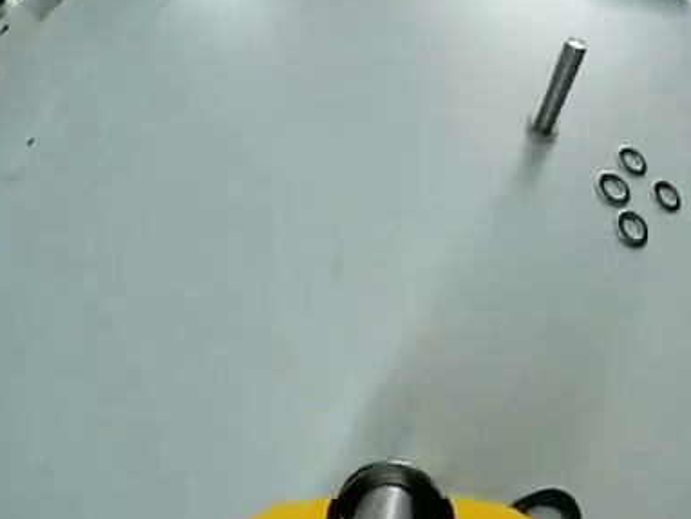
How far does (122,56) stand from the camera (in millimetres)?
283

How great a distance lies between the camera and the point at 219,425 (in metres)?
0.145

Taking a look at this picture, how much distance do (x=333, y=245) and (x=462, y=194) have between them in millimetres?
61

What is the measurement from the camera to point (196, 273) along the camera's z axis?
0.568 feet

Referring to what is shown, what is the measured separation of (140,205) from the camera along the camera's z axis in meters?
0.198

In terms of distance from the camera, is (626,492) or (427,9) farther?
(427,9)

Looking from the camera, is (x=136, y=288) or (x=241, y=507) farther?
(x=136, y=288)

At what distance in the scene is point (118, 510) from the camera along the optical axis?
0.137 meters

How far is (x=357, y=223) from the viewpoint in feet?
0.550

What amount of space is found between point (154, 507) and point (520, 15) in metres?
0.370

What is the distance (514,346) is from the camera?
137mm

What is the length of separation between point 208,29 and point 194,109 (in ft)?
0.344

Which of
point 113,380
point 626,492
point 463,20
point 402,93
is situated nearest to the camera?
point 626,492

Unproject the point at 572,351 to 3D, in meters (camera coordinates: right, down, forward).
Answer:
(0.092, 0.034, 0.132)

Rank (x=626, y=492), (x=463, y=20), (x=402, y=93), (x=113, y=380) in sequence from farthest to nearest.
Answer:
(x=463, y=20)
(x=402, y=93)
(x=113, y=380)
(x=626, y=492)

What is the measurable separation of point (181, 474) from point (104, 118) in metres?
0.262

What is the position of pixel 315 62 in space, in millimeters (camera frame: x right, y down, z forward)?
(-21, -123, 216)

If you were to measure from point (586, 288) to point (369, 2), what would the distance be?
9.53 inches

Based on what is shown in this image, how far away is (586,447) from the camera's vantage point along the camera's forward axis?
116 millimetres

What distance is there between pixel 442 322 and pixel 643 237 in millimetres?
111

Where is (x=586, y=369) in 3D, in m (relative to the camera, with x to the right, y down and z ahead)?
(0.098, 0.041, 0.128)

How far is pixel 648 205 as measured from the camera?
0.491 ft
